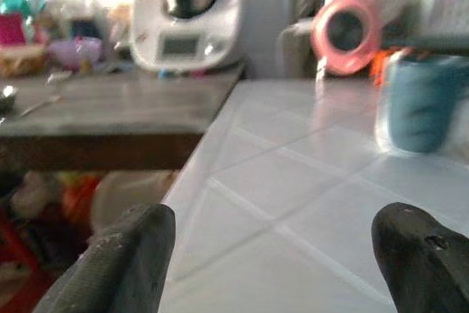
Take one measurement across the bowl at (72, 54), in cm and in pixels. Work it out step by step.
True size: about 13.1 cm
Edge pixels: (52, 56), (101, 52)
Size in pixels = sqrt((101 - 52)^2 + (56 - 52)^2) = 49 px
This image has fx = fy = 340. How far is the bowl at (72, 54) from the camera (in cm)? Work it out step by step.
Depth = focal length * true size / size in pixels = 340 * 13.1 / 49 = 90.9 cm
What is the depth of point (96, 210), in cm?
107.3
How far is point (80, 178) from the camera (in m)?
1.15
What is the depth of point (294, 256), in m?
0.23
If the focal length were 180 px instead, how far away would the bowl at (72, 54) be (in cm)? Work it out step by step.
Depth = focal length * true size / size in pixels = 180 * 13.1 / 49 = 48.1 cm
